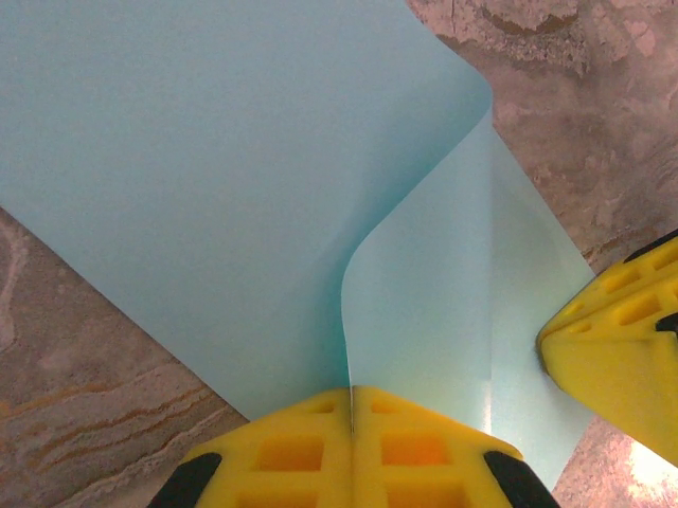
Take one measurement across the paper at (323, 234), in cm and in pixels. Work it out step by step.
Actual size ≈ 13.4 cm
Edges: (36, 234), (565, 234)
Apparent size = 565 − 36 = 529 px
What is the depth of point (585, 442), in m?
0.130
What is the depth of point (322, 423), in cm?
7.3
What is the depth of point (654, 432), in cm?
9.4
